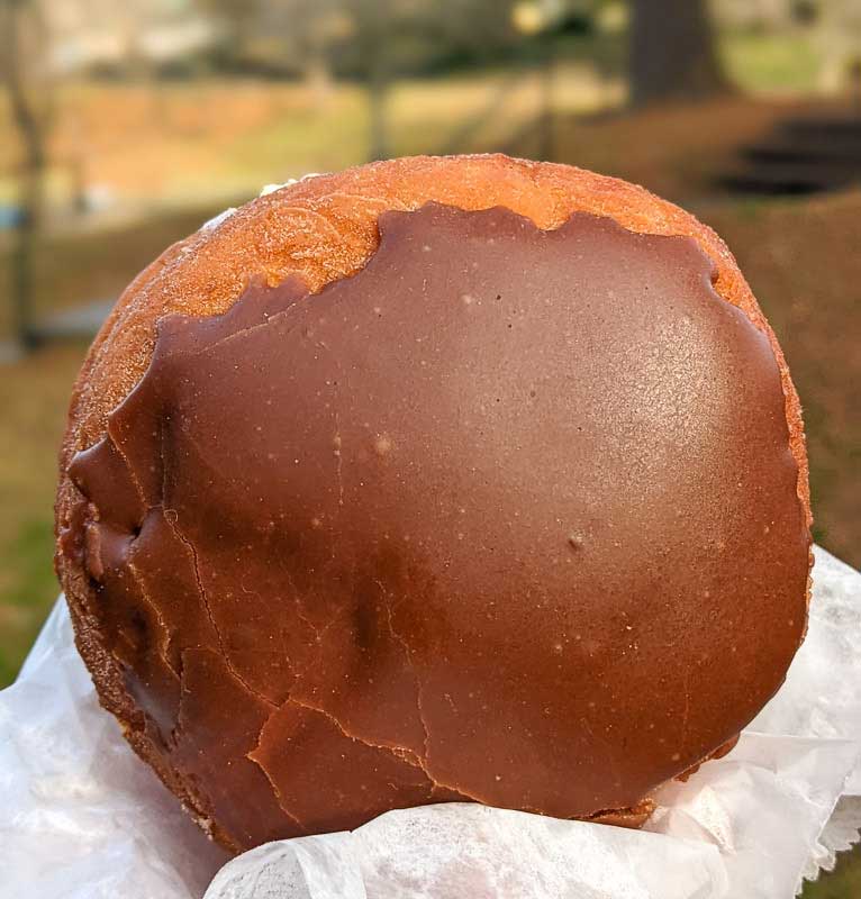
How broad is the chocolate glazed doughnut (centimeters)?
9.2
